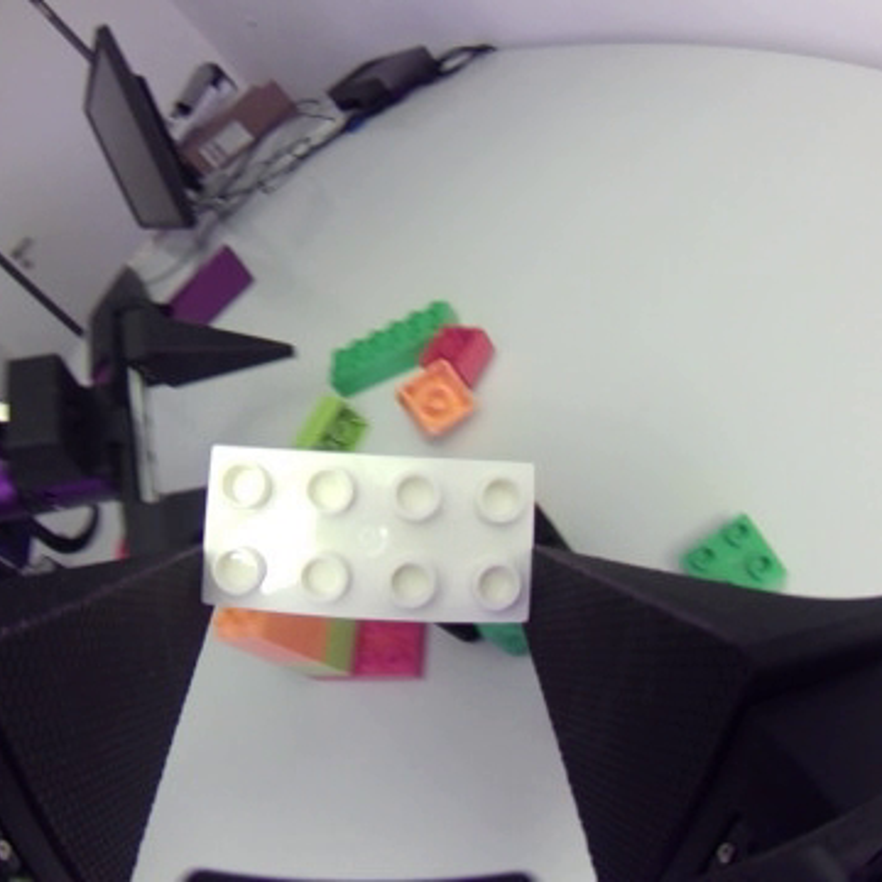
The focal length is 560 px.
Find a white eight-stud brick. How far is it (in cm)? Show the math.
Pixel: (371, 525)
Edges: (206, 527), (531, 546)
Size in pixels = √((531 - 206)² + (546 - 527)²) = 326 px
Actual size ≈ 6.8 cm
Depth = focal length × actual size / size in pixels = 560 × 6.8 / 326 = 11.7 cm
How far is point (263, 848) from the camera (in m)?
0.212
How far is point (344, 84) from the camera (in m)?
0.916
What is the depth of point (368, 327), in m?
0.440
